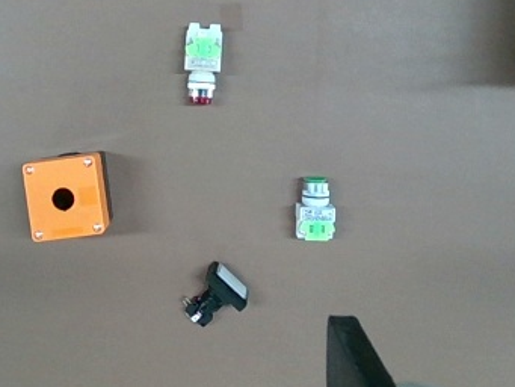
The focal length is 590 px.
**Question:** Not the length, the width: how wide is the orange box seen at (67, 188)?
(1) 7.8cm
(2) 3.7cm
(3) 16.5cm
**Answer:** 1

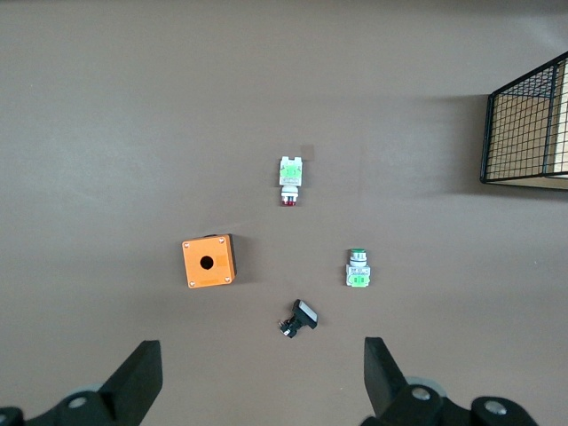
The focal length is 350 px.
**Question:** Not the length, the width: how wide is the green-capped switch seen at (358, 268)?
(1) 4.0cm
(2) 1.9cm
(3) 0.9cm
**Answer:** 1

